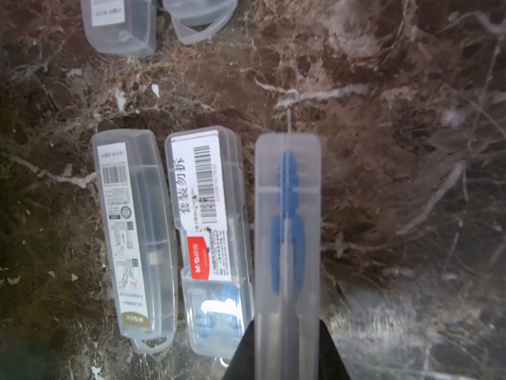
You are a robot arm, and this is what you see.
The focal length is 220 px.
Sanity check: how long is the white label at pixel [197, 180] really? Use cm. 7.8
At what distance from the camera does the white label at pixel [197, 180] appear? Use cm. 12.4
